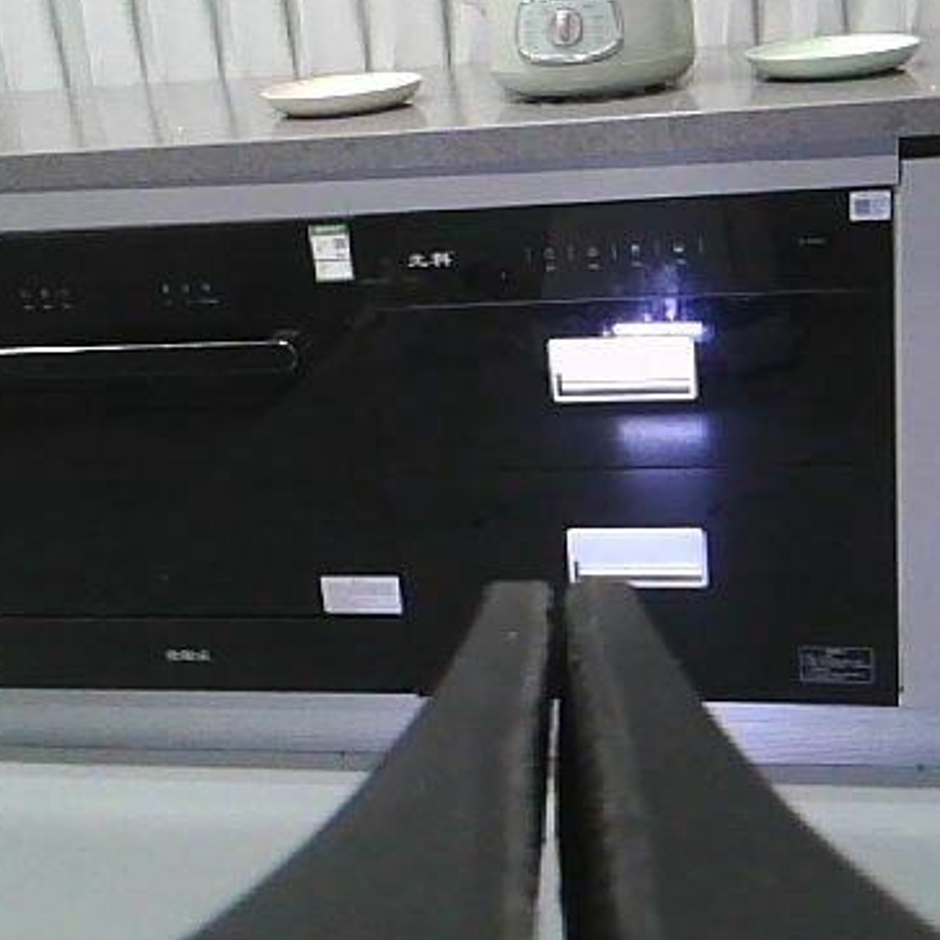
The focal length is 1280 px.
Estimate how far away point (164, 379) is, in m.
1.51
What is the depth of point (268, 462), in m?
1.53
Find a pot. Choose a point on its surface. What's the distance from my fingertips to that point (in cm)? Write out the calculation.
Where the fingertips would meet: pixel (561, 676), depth ≈ 12.0 cm
Pot: pixel (604, 32), depth ≈ 138.6 cm
Forward = object depth - fingertip depth = 138.6 - 12.0 = 126.6 cm
Right of the fingertips ≈ 4.7 cm
Down from the fingertips ≈ -37.9 cm
Straight-line distance = √(forward² + right² + down²) = √(126.6² + 4.7² + (-37.9)²) = 132.2 cm
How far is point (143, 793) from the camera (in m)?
1.65
